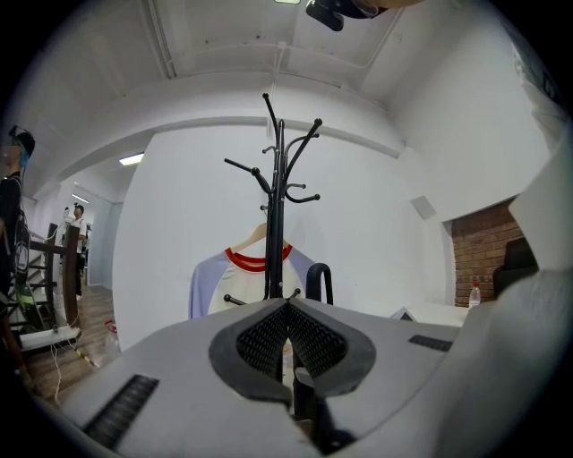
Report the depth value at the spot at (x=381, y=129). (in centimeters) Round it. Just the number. 112
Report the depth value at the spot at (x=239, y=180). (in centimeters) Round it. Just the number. 78
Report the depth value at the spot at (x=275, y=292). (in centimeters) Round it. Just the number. 36
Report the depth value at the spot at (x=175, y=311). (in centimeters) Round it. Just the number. 52
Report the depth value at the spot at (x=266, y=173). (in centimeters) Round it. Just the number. 82
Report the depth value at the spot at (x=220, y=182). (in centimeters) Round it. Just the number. 75
